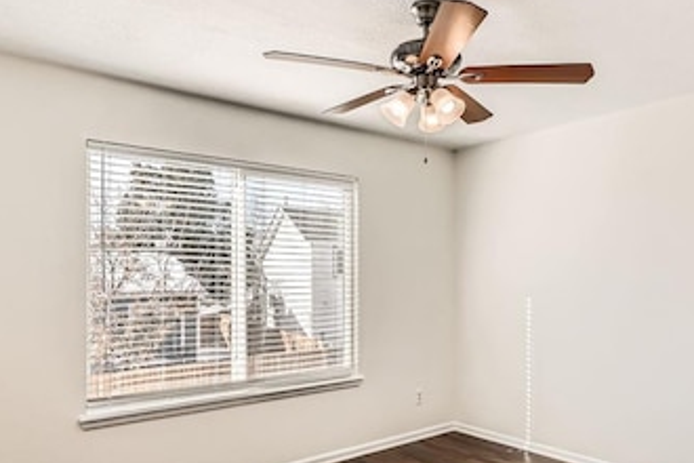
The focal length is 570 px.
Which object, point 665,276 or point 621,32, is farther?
point 665,276

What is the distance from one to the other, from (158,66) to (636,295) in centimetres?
314

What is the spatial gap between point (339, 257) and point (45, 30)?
226cm

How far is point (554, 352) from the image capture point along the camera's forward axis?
4.01 metres

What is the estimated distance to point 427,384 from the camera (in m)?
4.63

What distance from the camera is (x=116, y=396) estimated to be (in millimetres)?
3275

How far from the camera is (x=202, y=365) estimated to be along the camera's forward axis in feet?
11.7

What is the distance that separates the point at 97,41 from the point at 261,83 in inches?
33.3

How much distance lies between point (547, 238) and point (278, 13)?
101 inches

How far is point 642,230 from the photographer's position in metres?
3.53

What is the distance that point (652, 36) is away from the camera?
2598mm

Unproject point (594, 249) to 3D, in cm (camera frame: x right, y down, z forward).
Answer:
(172, 13, 380)

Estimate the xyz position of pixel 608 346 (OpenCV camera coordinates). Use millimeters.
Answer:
(1780, 779, 3672)

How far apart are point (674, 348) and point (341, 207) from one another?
2430 mm

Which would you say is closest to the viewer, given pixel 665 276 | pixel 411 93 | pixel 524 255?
pixel 411 93

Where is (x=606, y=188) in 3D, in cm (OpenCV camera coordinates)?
(177, -28, 375)

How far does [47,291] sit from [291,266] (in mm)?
1485

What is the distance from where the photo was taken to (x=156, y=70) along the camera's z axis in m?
3.24

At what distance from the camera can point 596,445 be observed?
369 centimetres

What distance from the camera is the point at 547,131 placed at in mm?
4163

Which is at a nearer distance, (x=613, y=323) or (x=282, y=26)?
(x=282, y=26)

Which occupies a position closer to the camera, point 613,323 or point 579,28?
point 579,28

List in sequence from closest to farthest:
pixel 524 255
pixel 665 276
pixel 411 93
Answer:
pixel 411 93
pixel 665 276
pixel 524 255
